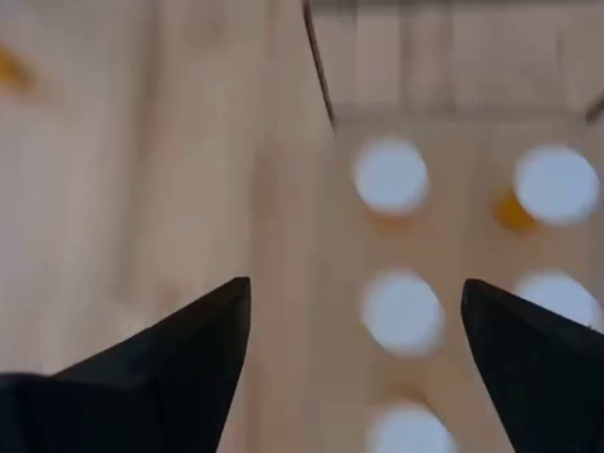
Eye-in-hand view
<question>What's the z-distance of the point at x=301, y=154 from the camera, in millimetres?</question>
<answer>About 390 millimetres.</answer>
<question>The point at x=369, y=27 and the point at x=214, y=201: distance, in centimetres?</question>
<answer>About 23.1 centimetres.</answer>
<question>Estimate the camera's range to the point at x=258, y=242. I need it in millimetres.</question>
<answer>About 381 millimetres.</answer>
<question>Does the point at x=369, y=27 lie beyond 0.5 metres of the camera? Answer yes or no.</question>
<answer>No.</answer>
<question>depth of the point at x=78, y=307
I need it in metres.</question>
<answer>About 0.404 metres.</answer>
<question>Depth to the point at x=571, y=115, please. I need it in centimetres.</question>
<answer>About 34.7 centimetres.</answer>
